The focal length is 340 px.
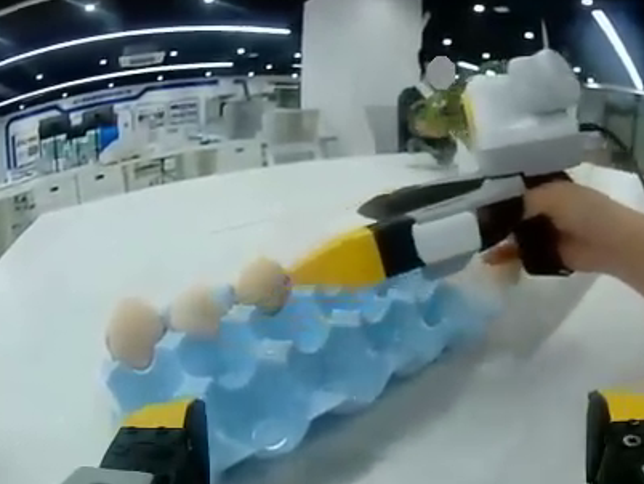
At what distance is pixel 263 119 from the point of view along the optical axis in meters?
3.33

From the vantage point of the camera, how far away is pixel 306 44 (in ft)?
12.42

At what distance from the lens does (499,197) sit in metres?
0.17

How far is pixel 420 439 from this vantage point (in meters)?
0.15

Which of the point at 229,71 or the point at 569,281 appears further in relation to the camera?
the point at 229,71

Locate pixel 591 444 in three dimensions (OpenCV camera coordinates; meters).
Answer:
(0.073, 0.060, 0.061)

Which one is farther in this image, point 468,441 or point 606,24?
point 606,24

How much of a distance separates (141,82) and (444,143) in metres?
6.79

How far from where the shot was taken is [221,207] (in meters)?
0.64

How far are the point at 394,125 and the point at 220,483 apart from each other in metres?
1.82

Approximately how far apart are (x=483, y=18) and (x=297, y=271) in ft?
16.76

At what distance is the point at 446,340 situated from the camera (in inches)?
7.21

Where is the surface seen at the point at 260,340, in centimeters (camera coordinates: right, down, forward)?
(-3.9, 5.9, 19.8)

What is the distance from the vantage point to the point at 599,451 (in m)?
0.05

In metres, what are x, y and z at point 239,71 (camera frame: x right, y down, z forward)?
(-1.767, -3.313, 6.024)

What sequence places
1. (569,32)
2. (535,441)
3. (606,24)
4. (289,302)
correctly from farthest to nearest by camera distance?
(569,32) > (606,24) > (289,302) > (535,441)

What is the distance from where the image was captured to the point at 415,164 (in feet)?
3.51

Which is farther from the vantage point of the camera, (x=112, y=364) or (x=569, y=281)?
(x=569, y=281)

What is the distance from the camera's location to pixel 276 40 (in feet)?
16.89

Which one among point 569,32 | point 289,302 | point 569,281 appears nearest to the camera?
point 289,302

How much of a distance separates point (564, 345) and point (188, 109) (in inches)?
284.54

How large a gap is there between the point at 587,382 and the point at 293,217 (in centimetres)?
46.9

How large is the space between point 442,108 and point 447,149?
0.527ft
